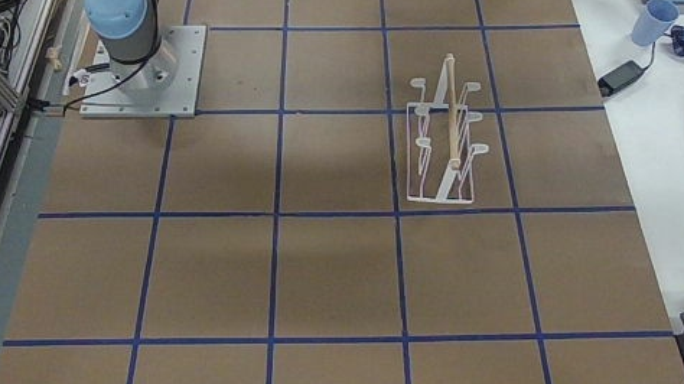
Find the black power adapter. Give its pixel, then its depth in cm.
(608, 84), 127.5 cm
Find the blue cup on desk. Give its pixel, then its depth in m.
(658, 13), 1.313 m
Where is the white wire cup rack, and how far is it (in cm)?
(439, 132), 114.6 cm
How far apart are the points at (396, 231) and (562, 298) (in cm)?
32.3
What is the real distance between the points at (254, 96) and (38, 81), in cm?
139.6
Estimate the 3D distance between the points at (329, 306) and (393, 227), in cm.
19.6
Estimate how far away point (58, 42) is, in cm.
230.9
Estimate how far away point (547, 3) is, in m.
1.33
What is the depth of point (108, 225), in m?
1.05
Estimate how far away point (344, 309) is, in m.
0.97
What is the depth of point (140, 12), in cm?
103.6
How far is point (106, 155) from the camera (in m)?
1.13
